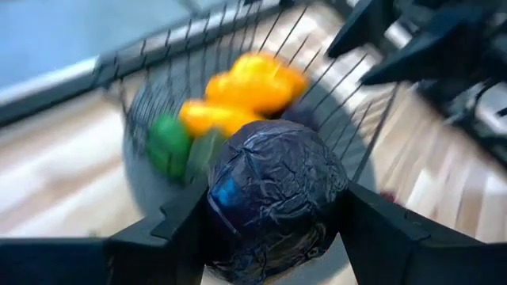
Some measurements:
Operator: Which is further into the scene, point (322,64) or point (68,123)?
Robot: point (322,64)
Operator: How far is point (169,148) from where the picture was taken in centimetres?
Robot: around 28.0 cm
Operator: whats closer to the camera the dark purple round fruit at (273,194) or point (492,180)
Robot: the dark purple round fruit at (273,194)
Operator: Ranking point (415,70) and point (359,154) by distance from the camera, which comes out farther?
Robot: point (359,154)
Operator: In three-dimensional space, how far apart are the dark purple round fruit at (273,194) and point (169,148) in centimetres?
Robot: around 22.6 cm
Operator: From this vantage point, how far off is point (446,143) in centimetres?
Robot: around 53.4 cm
